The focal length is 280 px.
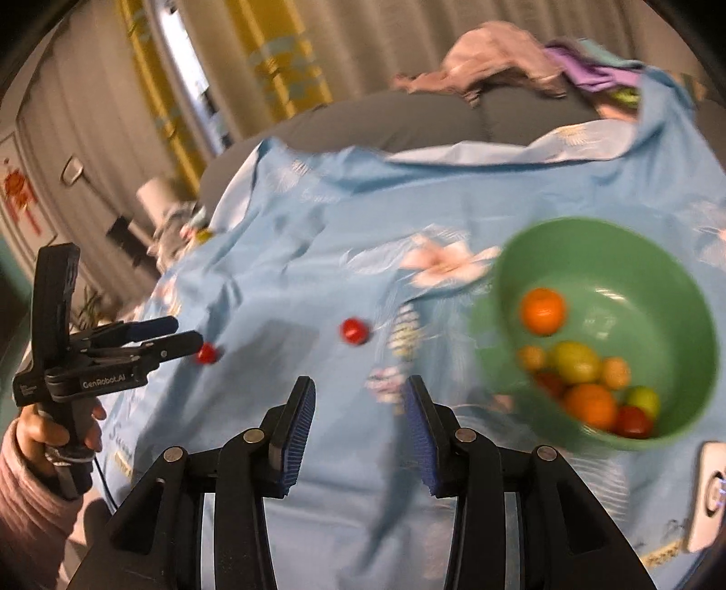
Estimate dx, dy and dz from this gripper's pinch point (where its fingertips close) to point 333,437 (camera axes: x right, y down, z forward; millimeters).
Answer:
(-24, 64, 76)

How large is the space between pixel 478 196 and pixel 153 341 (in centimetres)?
45.8

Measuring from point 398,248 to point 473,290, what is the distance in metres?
0.099

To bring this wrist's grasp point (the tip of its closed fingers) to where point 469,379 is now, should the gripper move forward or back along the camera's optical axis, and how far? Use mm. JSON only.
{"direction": "forward", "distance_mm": 79}

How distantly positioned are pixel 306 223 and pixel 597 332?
449 mm

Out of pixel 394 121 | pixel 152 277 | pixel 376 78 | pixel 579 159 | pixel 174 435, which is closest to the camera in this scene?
pixel 174 435

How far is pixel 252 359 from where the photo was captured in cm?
30.0

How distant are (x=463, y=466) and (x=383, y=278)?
0.257 meters

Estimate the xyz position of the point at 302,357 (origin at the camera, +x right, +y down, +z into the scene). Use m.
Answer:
(-0.061, 0.048, 0.281)

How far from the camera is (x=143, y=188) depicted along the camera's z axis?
2.777ft

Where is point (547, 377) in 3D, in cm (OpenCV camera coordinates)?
(13.6, 4.8, 16.8)

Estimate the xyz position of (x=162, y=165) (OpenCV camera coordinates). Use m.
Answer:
(-0.973, -0.711, 0.965)

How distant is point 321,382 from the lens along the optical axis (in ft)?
0.824

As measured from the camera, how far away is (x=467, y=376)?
0.688 feet

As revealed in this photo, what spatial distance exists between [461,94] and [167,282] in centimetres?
76.7

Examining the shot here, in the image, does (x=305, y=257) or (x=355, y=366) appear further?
(x=305, y=257)

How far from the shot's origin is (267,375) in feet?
0.911

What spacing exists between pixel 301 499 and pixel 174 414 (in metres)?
0.210

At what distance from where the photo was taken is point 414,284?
25.1cm

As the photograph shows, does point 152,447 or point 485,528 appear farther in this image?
point 152,447

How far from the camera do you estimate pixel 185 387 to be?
0.287 meters

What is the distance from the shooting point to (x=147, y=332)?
0.210 m

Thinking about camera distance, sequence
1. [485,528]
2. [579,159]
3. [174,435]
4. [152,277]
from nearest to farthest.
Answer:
[485,528] → [174,435] → [579,159] → [152,277]

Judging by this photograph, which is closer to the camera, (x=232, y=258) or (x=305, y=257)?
(x=305, y=257)

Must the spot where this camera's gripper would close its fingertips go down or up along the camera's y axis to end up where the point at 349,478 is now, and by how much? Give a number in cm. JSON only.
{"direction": "down", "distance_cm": 7.2}

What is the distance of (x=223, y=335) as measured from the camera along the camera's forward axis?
34.9cm

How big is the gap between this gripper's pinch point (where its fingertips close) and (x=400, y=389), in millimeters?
66
